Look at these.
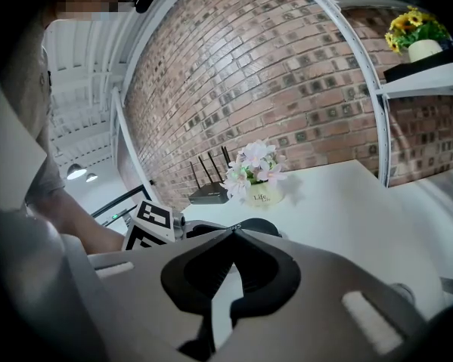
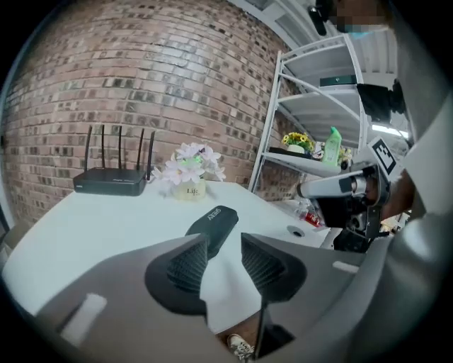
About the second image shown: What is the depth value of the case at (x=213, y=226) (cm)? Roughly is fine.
18 centimetres
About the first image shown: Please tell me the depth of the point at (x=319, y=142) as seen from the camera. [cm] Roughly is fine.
37 centimetres
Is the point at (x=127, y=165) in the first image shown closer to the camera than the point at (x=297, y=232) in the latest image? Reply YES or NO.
NO
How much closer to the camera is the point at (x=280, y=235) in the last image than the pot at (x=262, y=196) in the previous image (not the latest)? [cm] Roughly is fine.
7 centimetres
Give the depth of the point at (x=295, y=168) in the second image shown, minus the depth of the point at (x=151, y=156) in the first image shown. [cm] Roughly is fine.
-31 centimetres
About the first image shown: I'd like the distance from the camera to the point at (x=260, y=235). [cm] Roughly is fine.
9 centimetres
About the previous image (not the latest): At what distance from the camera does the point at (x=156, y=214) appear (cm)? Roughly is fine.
16 centimetres
